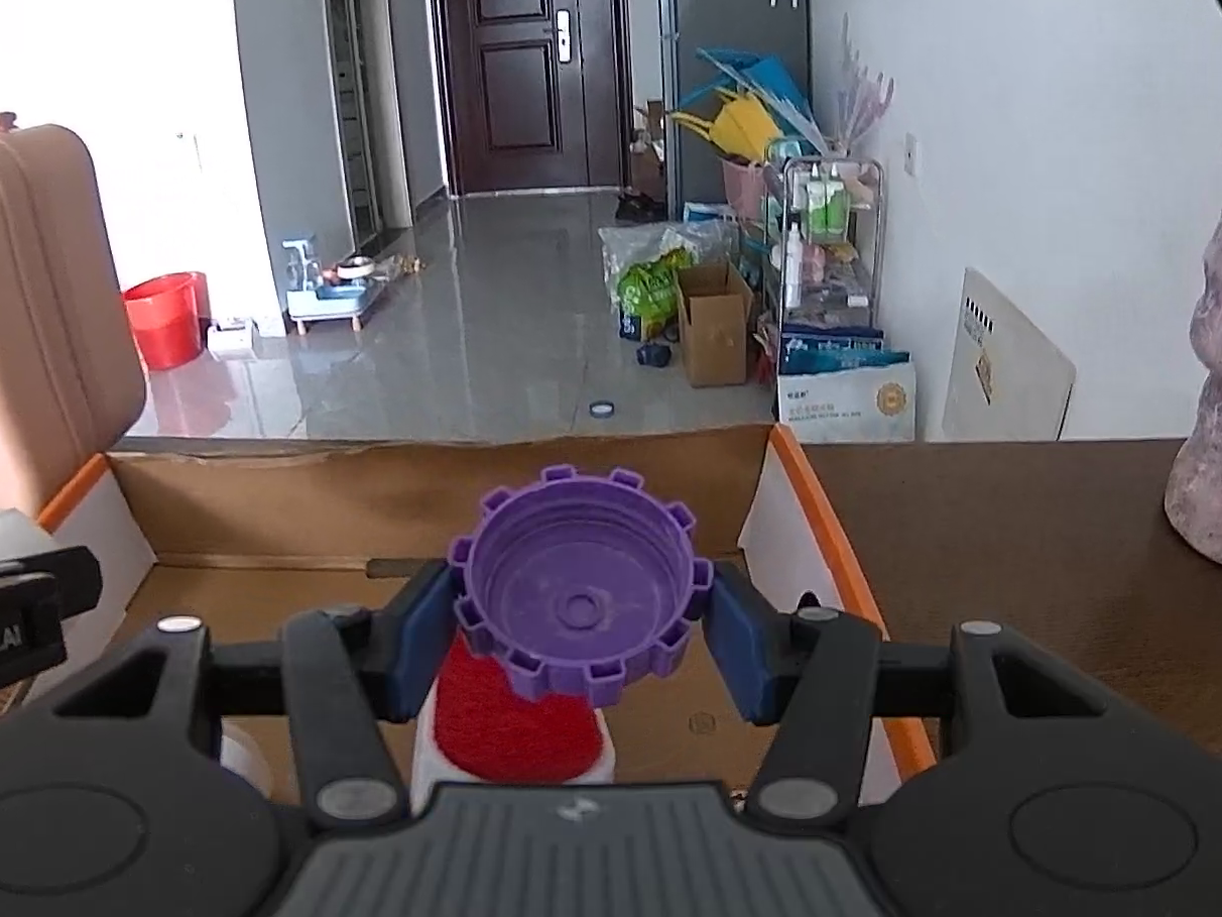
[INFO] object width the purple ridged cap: 46 millimeters
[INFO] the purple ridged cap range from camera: 146 millimeters
